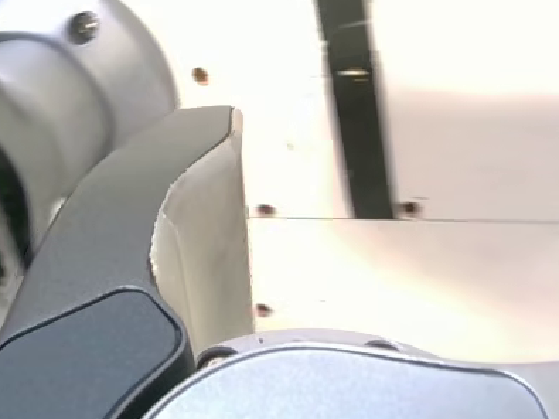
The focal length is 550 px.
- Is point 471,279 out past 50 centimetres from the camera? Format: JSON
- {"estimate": false}
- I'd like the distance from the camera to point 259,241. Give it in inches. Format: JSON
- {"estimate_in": 10.7}
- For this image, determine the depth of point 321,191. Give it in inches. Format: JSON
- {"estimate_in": 9.6}
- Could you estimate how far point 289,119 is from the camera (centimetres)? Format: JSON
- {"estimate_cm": 22.6}
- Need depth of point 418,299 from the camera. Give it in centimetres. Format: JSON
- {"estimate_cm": 26.6}
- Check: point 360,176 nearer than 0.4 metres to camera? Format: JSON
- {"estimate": true}
